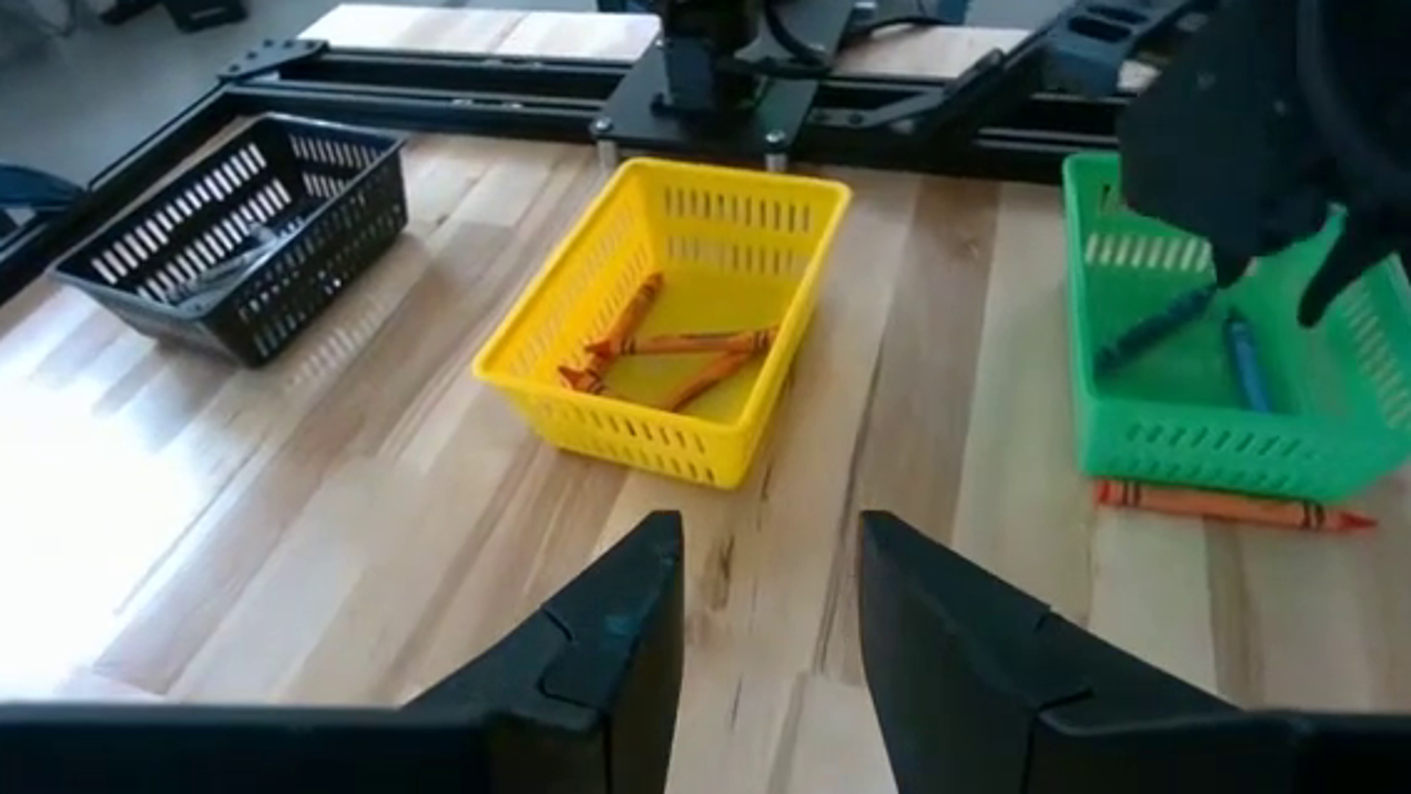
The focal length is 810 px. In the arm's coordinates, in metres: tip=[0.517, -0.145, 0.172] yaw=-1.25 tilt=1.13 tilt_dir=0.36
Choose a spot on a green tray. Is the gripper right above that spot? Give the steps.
Green tray: pixel (1238, 329)
Where the gripper would land: below the image
Error right in the image ≈ 0.209 m
Error up in the image ≈ 0.208 m
Image right, in the arm's axes = (cos(yaw), sin(yaw)) = (cos(-1.25), sin(-1.25)) = (0.315, -0.949)
Image up, in the arm's axes = (-sin(yaw), cos(yaw)) = (0.949, 0.315)
Move = error right * image right + error up * image up = 0.209 * (0.315, -0.949) + 0.208 * (0.949, 0.315) = (0.263, -0.133) m
New position = tip + move = (0.517, -0.145) + (0.263, -0.133) = (0.780, -0.278) m
Length of the move = sqrt(0.263^2 + (-0.133)^2) = 0.295 m
Lined up (within 0.02 m)? 0.295 >= 0.02, so no
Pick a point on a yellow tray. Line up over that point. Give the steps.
Yellow tray: pixel (663, 319)
Where the gripper would land: below the image
Error right in the image ≈ -0.046 m
Error up in the image ≈ 0.248 m
Image right, in the arm's axes = (cos(yaw), sin(yaw)) = (cos(-1.25), sin(-1.25)) = (0.315, -0.949)
Image up, in the arm's axes = (-sin(yaw), cos(yaw)) = (0.949, 0.315)
Move = error right * image right + error up * image up = -0.046 * (0.315, -0.949) + 0.248 * (0.949, 0.315) = (0.221, 0.122) m
New position = tip + move = (0.517, -0.145) + (0.221, 0.122) = (0.738, -0.023) m
Length of the move = sqrt(0.221^2 + 0.122^2) = 0.252 m
Lined up already (within 0.02 m)? 0.252 >= 0.02, so no
